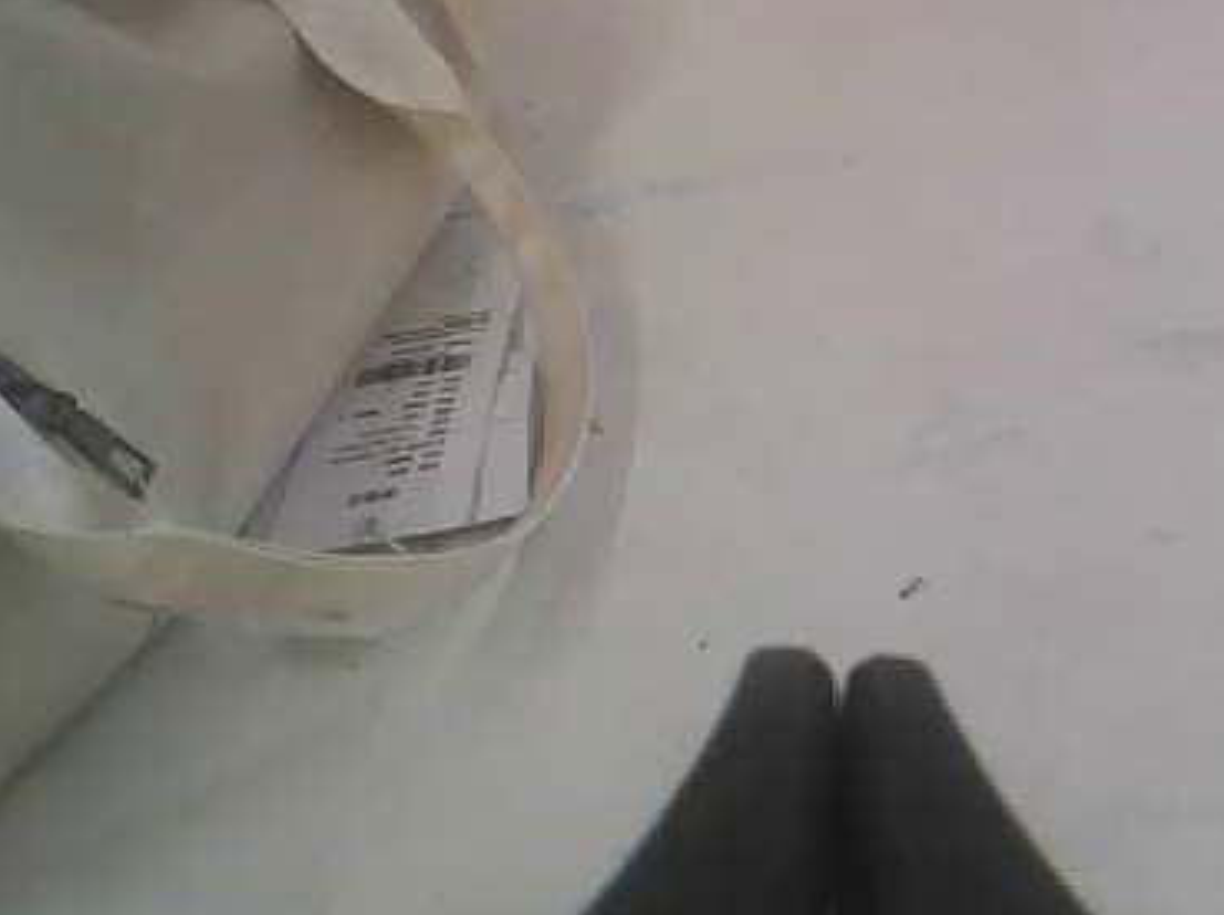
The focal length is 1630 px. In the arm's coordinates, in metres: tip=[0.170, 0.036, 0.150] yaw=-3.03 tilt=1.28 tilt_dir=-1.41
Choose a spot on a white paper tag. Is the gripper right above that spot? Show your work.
White paper tag: pixel (429, 416)
Spot straight below the gripper: below the image
Error right in the image ≈ -0.126 m
Error up in the image ≈ 0.244 m
Image right, in the arm's axes = (cos(yaw), sin(yaw)) = (cos(-3.03), sin(-3.03)) = (-0.994, -0.111)
Image up, in the arm's axes = (-sin(yaw), cos(yaw)) = (0.111, -0.994)
Move = error right × image right + error up × image up = -0.126 × (-0.994, -0.111) + 0.244 × (0.111, -0.994) = (0.152, -0.229) m
Goal = tip + move = (0.170, 0.036) + (0.152, -0.229) = (0.322, -0.193) m
Distance to move = √(0.152² + (-0.229)²) = 0.275 m
Lined up (within 0.02 m)? 0.275 ≥ 0.02, so no
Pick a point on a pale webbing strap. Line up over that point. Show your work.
Pale webbing strap: pixel (343, 14)
Spot straight below the gripper: below the image
Error right in the image ≈ -0.125 m
Error up in the image ≈ 0.279 m
Image right, in the arm's axes = (cos(yaw), sin(yaw)) = (cos(-3.03), sin(-3.03)) = (-0.994, -0.111)
Image up, in the arm's axes = (-sin(yaw), cos(yaw)) = (0.111, -0.994)
Move = error right × image right + error up × image up = -0.125 × (-0.994, -0.111) + 0.279 × (0.111, -0.994) = (0.155, -0.263) m
Goal = tip + move = (0.170, 0.036) + (0.155, -0.263) = (0.325, -0.227) m
Distance to move = √(0.155² + (-0.263)²) = 0.305 m
Already lined up (within 0.02 m)? 0.305 ≥ 0.02, so no
